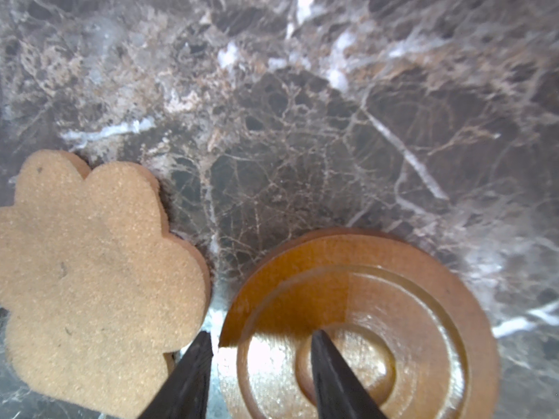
Please tell me the depth of pixel [463, 181] as seen from the camera.
3.8 inches

Please tell me the depth of the dark-brown disc at [380, 289] as seen from the camera.
3.5 inches

How far does the camera sit from pixel [81, 186]?
3.8 inches

Tell me how far into the scene the marble table at [289, 108] sits, measured from the camera.
3.7 inches

Depth reading at pixel [440, 119]?
3.7 inches

Quick check: how far is the marble table at [289, 108] from the dark-brown disc at [380, 289]?
2.9 inches

How far is pixel [245, 19] from where the picture was taken?
3.6 inches

